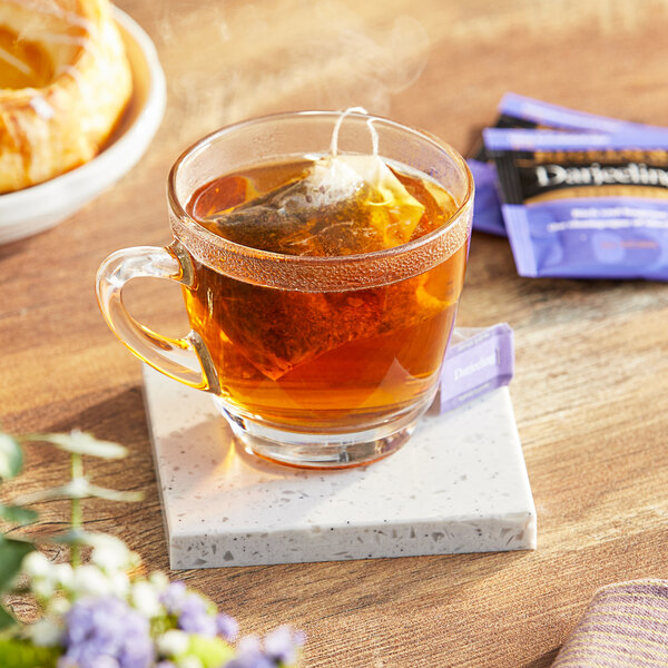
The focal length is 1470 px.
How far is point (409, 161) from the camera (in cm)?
42.6
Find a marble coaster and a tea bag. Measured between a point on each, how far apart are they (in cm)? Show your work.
Marble coaster: at (337, 506), depth ≈ 40.9 cm
Tea bag: at (328, 209), depth ≈ 40.1 cm
Gap across the image ≈ 8.2 cm
Depth gap = 40.9 − 40.1 = 0.8 cm
Distance = √(gap across the image² + depth gap²) = √(8.2² + 0.8²) = 8.2 cm
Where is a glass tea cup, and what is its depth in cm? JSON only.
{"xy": [304, 308], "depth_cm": 38.4}
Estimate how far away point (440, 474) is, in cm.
42.0
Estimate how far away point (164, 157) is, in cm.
58.3
